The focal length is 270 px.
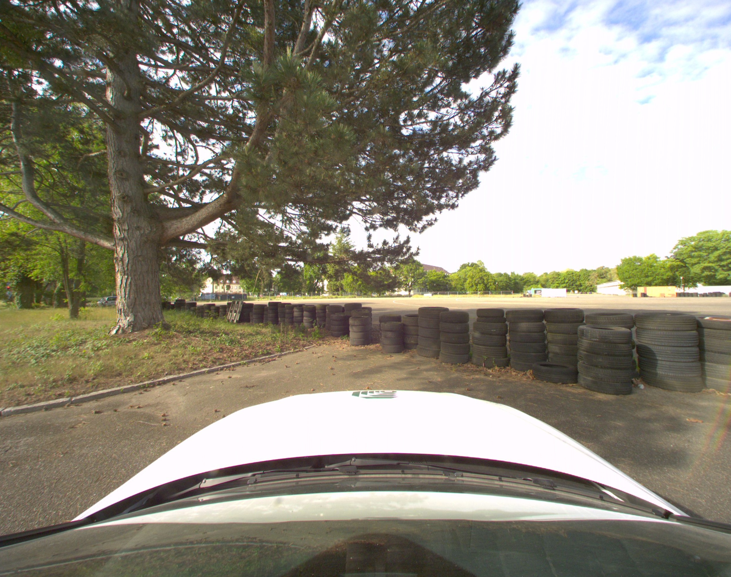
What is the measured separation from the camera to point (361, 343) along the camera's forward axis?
26.2 ft

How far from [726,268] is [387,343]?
108321 millimetres

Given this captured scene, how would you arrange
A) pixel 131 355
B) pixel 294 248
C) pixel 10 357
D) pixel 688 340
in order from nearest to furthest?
pixel 688 340, pixel 131 355, pixel 10 357, pixel 294 248

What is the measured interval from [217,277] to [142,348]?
9753mm

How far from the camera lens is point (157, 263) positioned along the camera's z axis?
7.91 metres

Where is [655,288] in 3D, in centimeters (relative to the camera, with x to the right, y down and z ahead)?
(6886, 29, 6602)

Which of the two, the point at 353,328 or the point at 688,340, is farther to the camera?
the point at 353,328

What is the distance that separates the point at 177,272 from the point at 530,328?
15251 mm

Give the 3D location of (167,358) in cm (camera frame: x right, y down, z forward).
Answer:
(-410, 142, 551)

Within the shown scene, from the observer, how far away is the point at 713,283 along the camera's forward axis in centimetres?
7389

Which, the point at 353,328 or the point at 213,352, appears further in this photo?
the point at 353,328

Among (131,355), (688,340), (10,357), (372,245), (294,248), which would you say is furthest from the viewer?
(294,248)

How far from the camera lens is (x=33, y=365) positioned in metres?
5.08

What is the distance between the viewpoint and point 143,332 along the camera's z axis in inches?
281

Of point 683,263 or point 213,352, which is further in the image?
point 683,263

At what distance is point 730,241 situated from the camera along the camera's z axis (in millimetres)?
70434

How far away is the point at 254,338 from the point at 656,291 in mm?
92595

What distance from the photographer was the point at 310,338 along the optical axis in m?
8.56

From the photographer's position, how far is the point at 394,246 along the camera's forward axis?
12.1 metres

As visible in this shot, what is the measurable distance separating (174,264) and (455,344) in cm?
1387

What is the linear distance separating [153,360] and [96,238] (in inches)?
284

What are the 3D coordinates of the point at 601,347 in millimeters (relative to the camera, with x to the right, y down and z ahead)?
(3343, 866, 3968)

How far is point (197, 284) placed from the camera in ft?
45.7
